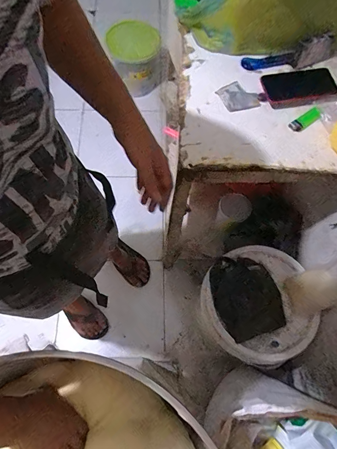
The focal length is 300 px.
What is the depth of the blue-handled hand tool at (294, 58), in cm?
67.1
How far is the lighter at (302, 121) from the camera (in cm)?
61.4
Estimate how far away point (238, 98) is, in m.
0.64
